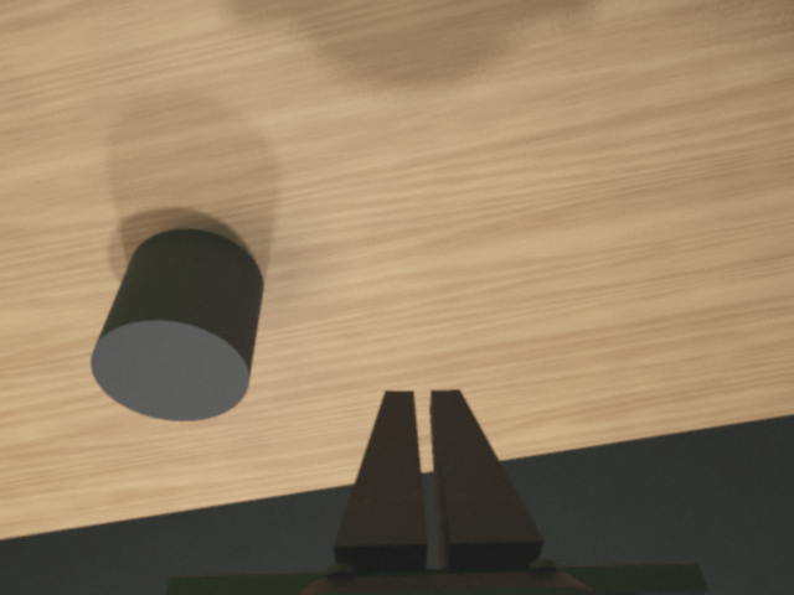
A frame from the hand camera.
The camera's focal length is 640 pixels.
Compute the distance between the fingertips and the spot at pixel (793, 170). No need to be exact. Reply in plain English.
The gap is 0.21 m.
Tell me whether the jaws would still fall short of the cylinder seen at (181, 327) once pushed 0.09 m along their axis. (Y/N)
N.
how far left-right is the cylinder seen at (181, 327) relative to the hand
No need to be exact. Reply in plain English.
From here, 0.08 m left.
How far does the arm still need to advance before the fingertips are even with the spot at pixel (53, 169)? No need to be exact. Reply in plain English.
Roughly 0.12 m.
Do I correct left or right to get aligned with the spot at pixel (53, 169)? Reply in plain English.
Pretty sure it's left.
